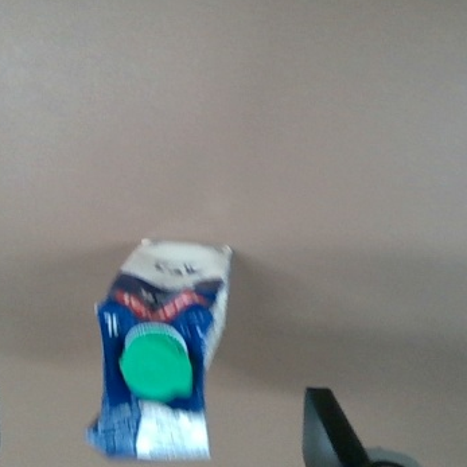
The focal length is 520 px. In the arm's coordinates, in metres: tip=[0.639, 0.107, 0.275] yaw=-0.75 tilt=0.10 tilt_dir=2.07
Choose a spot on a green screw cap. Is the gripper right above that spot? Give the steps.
Green screw cap: at (155, 360)
Going straight down, the gripper lands at: (184, 314)
Gap right in the picture ≈ -0.012 m
Gap up in the picture ≈ -0.017 m
Picture right, in the arm's axes = (cos(yaw), sin(yaw)) = (cos(-0.75), sin(-0.75)) = (0.732, -0.682)
Picture up, in the arm's axes = (-sin(yaw), cos(yaw)) = (0.682, 0.732)
Move = gap right * picture right + gap up * picture up = -0.012 * (0.732, -0.682) + (-0.017) * (0.682, 0.732) = (-0.020, -0.004) m
Goal = tip + move = (0.639, 0.107) + (-0.020, -0.004) = (0.619, 0.103) m
Length of the move = sqrt((-0.020)^2 + (-0.004)^2) = 0.02040 m
Lined up (within 0.02 m)? 0.02040 >= 0.02, so no
